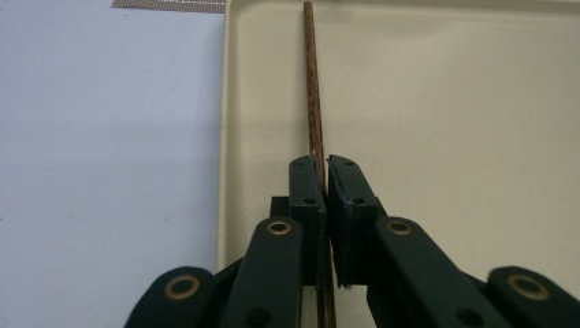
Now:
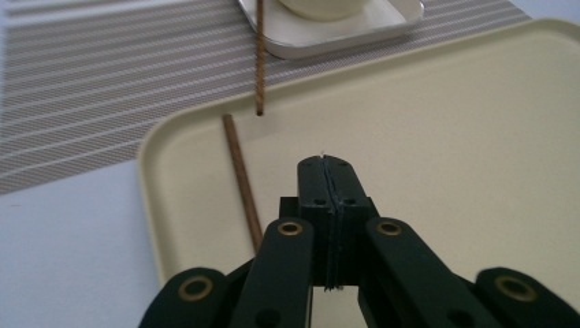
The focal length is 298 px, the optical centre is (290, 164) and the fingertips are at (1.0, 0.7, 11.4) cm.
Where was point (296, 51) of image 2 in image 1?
out of view
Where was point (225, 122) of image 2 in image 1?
[305, 7]
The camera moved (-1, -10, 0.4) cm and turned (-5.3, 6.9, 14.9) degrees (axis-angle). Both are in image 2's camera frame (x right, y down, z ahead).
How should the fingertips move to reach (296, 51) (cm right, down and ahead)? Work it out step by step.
Same point in image 1: out of view, so can't triangulate
Depth by eye ~ 22.3 cm
Right of the camera = (x - centre x) * depth / focal length = (296 - 290) * 22.3 / 298 = 0.4 cm
Down from the camera = (y - centre y) * depth / focal length = (51 - 164) * 22.3 / 298 = -8.5 cm
Offset = (right, down, depth) - fingertips = (0.4, -8.5, 22.3) - (1.0, 0.7, 11.4) = (-0.6, -9.2, 10.9) cm
Would closing now pinch that exact spot? no
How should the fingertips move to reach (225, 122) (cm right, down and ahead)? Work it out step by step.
Same point in image 1: (305, 7)
Lens distortion: small
With the camera's turn undone = (305, 7) rotated by (5.3, -6.9, -14.9) degrees = (222, -25)
Parallax in y = -25 - 122 = -147 px
Pixels from centre = -25 - 164 = -189 px
Depth = (focal length * move down - pixels from centre * move ahead) / parallax = (298 * (-10) - (-189) * 0.4) / (-147) = (-2980 - (-75.6)) / (-147) = -2904.4 / (-147) = 19.8 cm
Right of the camera = (x - centre x) * depth / focal length = (225 - 290) * 19.8 / 298 = -4.3 cm
Down from the camera = (y - centre y) * depth / focal length = (122 - 164) * 19.8 / 298 = -2.8 cm
Offset = (right, down, depth) - fingertips = (-4.3, -2.8, 19.8) - (1.0, 0.7, 11.4) = (-5.3, -3.5, 8.4) cm
Would closing now pinch that exact spot? no
